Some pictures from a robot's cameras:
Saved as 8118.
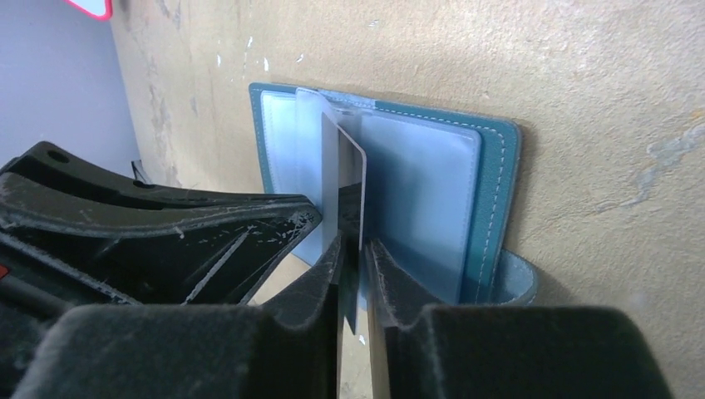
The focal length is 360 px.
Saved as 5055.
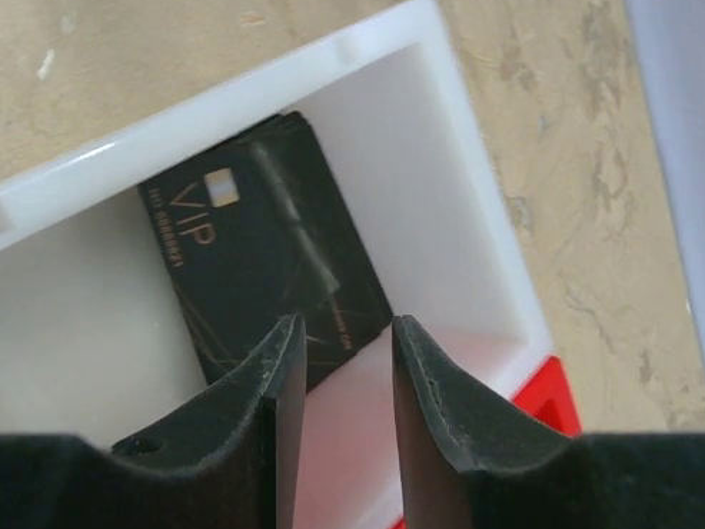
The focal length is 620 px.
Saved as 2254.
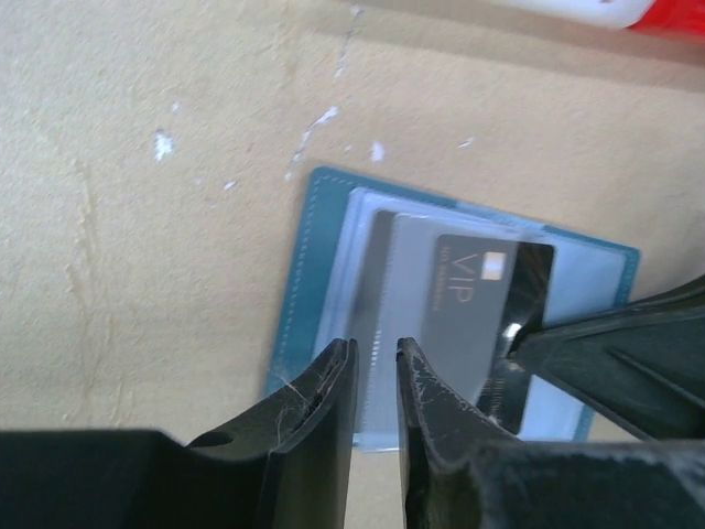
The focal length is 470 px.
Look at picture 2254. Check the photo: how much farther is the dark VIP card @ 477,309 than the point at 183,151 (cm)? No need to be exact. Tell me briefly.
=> Something like 3 centimetres.
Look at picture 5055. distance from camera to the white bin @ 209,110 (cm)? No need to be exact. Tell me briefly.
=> Depth: 13 centimetres.
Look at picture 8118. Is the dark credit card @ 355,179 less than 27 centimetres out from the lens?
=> yes
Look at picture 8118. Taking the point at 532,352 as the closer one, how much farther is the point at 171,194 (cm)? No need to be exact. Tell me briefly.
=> About 13 centimetres.
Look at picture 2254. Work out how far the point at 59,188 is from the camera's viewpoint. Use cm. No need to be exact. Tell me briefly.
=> I'd estimate 15 centimetres.
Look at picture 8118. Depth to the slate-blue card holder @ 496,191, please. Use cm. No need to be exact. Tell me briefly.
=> Approximately 11 centimetres.
